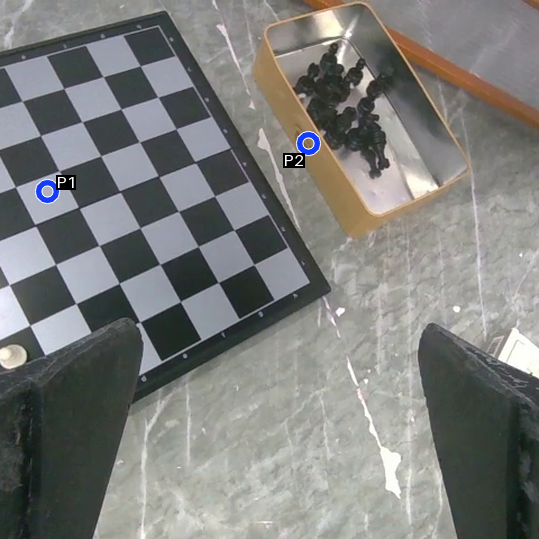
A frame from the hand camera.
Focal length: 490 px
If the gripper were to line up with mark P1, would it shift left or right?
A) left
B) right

A) left

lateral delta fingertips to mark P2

13 mm right.

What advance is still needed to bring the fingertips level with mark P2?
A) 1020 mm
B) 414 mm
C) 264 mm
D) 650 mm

C) 264 mm

